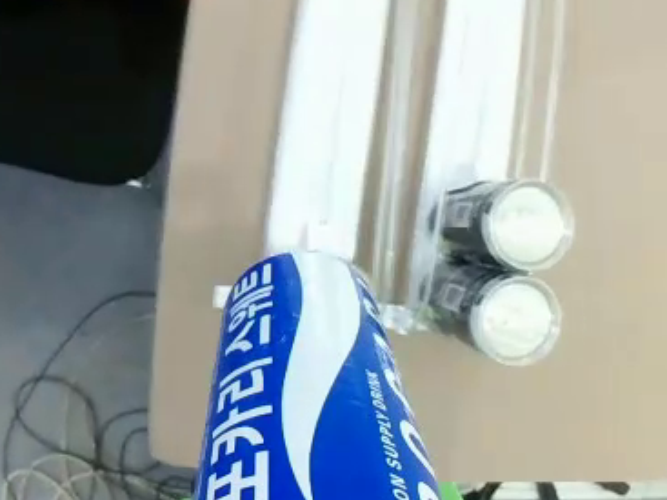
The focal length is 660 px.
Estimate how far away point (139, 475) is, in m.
1.455
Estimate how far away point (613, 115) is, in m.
0.510
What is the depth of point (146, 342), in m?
1.416
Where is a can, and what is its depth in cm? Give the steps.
Location: (517, 224)
Opposite edges: (507, 182), (507, 266)
Span in pixels = 266 - 182 = 84 px
Physical span: about 4.9 cm
Distance = focal length * physical span / span in pixels = 660 * 4.9 / 84 = 38.5 cm
